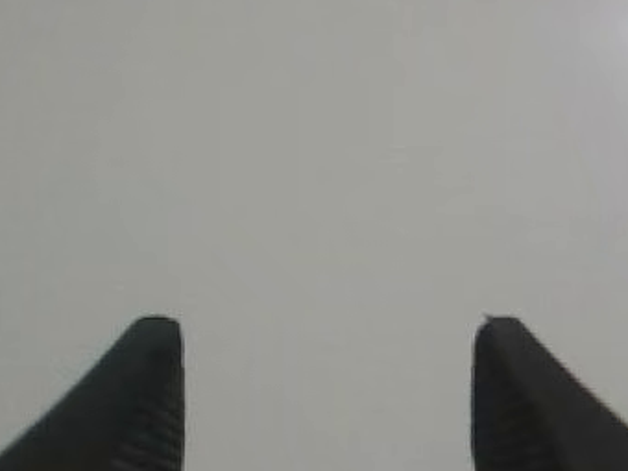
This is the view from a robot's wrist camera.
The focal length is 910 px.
Operator: Which is closer: pixel (137, 259), pixel (492, 368)?
Robot: It looks like pixel (492, 368) is nearer.
Operator: What's the z-distance of pixel (599, 447) from the camera (inches)?
Robot: Somewhere near 3.4 inches.
Operator: Distance of pixel (340, 379) from the lens (inches)?
Robot: Looks like 22.6 inches.
Operator: Which is the closer of the two, pixel (239, 154) or pixel (71, 322)?
Robot: pixel (71, 322)
Operator: Estimate the real-world distance between pixel (599, 447) and pixel (71, 322). Use inches.
Robot: Straight line: 16.1 inches.
Operator: Checking: how far is pixel (74, 93) from my camera right now (inches)?
Robot: That's 18.7 inches.
Operator: Roughly how far is pixel (239, 154) from pixel (137, 259) in the actual scene (inches)?
Robot: They're about 3.6 inches apart.
